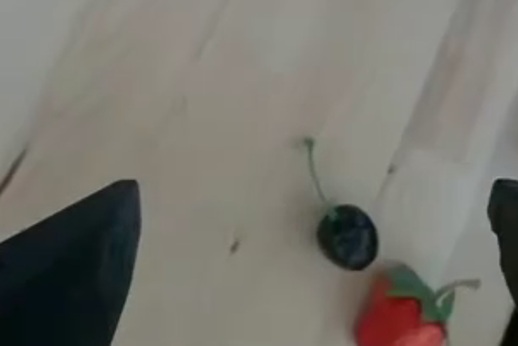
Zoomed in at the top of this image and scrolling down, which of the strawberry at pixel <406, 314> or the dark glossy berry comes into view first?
the dark glossy berry

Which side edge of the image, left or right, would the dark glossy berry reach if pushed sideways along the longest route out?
left

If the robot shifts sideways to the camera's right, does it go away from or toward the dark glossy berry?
toward

